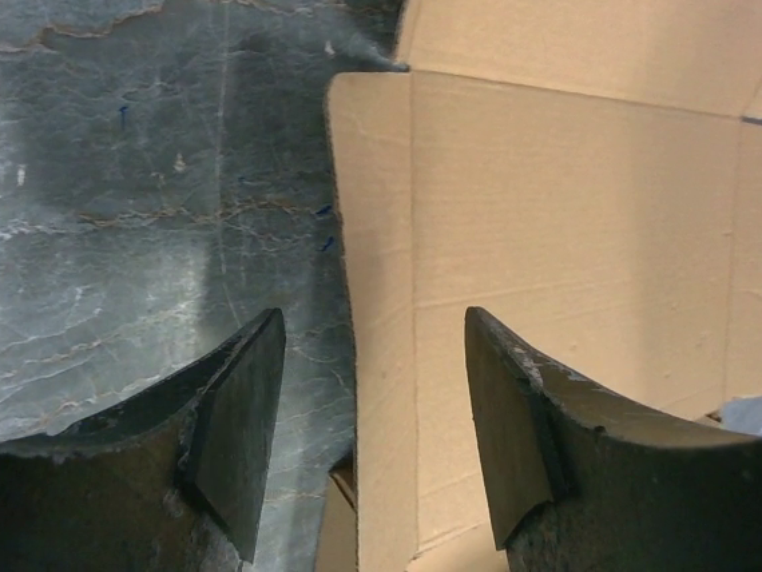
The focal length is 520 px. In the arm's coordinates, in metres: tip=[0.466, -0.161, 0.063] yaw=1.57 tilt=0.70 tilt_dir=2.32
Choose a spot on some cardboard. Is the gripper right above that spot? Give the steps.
Cardboard: pixel (562, 174)
Spot straight below the gripper: (367, 317)
Error right in the image ≈ 0.118 m
Error up in the image ≈ 0.016 m
Image right, in the arm's axes = (cos(yaw), sin(yaw)) = (cos(1.57), sin(1.57)) = (0.001, 1.000)
Image up, in the arm's axes = (-sin(yaw), cos(yaw)) = (-1.000, 0.001)
Move = error right × image right + error up × image up = 0.118 × (0.001, 1.000) + 0.016 × (-1.000, 0.001) = (-0.016, 0.118) m
Goal = tip + move = (0.466, -0.161) + (-0.016, 0.118) = (0.450, -0.043) m
Distance to move = √((-0.016)² + 0.118²) = 0.119 m
Lined up (within 0.02 m)? 0.119 ≥ 0.02, so no
